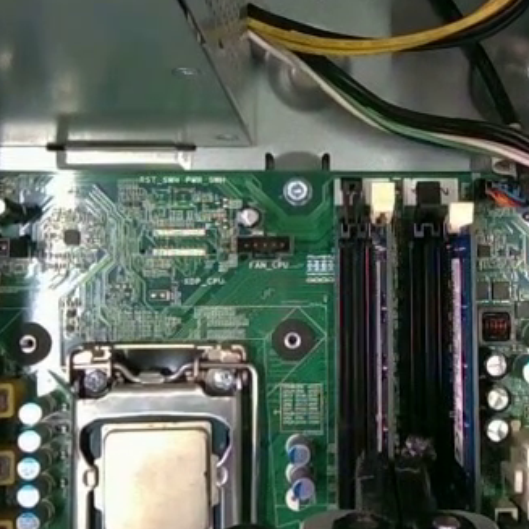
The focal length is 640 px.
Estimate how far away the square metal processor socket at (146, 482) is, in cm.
17.6
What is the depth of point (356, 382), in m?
0.180
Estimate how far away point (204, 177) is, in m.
0.187
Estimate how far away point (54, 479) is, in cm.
17.8
